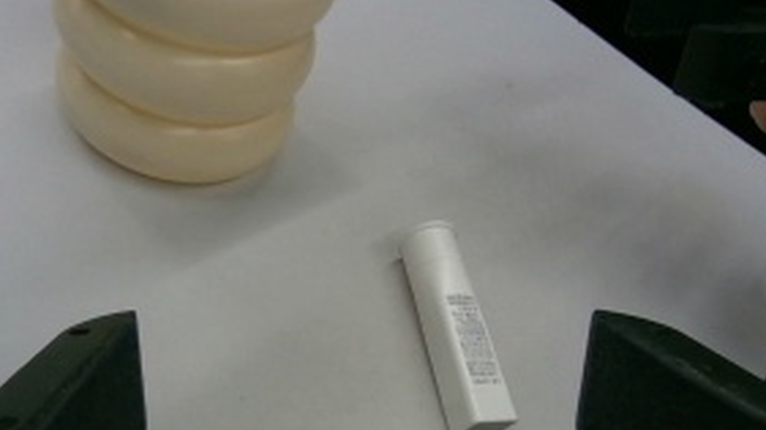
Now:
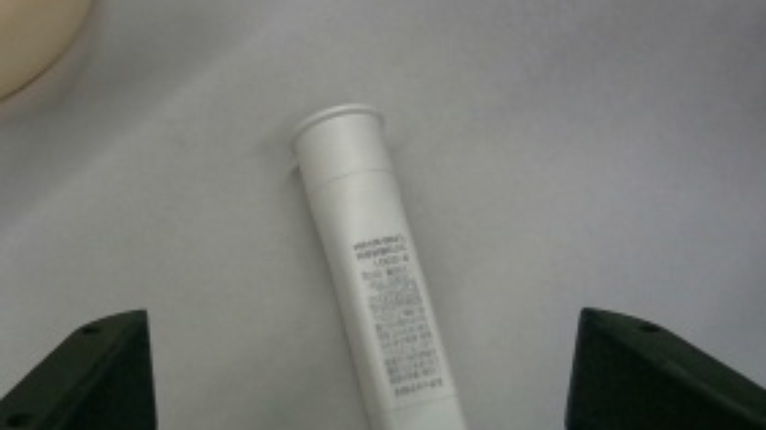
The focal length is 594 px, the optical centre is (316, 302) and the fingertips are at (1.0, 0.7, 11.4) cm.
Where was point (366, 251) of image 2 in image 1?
[453, 301]
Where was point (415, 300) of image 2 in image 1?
[482, 333]
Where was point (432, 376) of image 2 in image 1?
[493, 376]
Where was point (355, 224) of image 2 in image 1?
[446, 285]
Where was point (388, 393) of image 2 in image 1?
[468, 381]
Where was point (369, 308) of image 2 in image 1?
[456, 332]
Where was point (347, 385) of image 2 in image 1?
[425, 392]
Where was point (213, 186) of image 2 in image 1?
[343, 260]
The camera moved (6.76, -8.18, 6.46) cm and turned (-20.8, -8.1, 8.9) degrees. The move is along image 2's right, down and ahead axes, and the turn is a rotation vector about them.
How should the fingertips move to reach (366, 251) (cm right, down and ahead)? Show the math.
In image 1: (453, 301)
Lens distortion: small
Corrected for the turn = (453, 301) rotated by (20.8, 8.1, -8.9) degrees = (540, 38)
Parallax in y = 38 - 251 = -213 px
Pixels from centre = 38 - 302 = -264 px
Depth = (focal length * move down - pixels from centre * move ahead) / parallax = (594 * (-8.18) - (-264) * 6.46) / (-213) = (-4858.92 - (-1705.44)) / (-213) = -3153.48 / (-213) = 14.8 cm
Right of the camera = (x - centre x) * depth / focal length = (366 - 316) * 14.8 / 594 = 1.2 cm
Down from the camera = (y - centre y) * depth / focal length = (251 - 302) * 14.8 / 594 = -1.3 cm
From the fingertips = (right, down, depth) - fingertips = (1.2, -1.3, 14.8) - (1.0, 0.7, 11.4) = (0.2, -2.0, 3.4) cm
If I closed now, would that point be between the fingertips? no
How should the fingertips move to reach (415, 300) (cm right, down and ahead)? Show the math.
In image 1: (482, 333)
Lens distortion: small
Corrected for the turn = (482, 333) rotated by (20.8, 8.1, -8.9) degrees = (576, 70)
Parallax in y = 70 - 300 = -230 px
Pixels from centre = 70 - 302 = -232 px
Depth = (focal length * move down - pixels from centre * move ahead) / parallax = (594 * (-8.18) - (-232) * 6.46) / (-230) = (-4858.92 - (-1498.72)) / (-230) = -3360.2 / (-230) = 14.6 cm
Right of the camera = (x - centre x) * depth / focal length = (415 - 316) * 14.6 / 594 = 2.4 cm
Down from the camera = (y - centre y) * depth / focal length = (300 - 302) * 14.6 / 594 = 0.0 cm
From the fingertips = (right, down, depth) - fingertips = (2.4, 0.0, 14.6) - (1.0, 0.7, 11.4) = (1.4, -0.7, 3.2) cm
If I closed now, would that point be between the fingertips? no
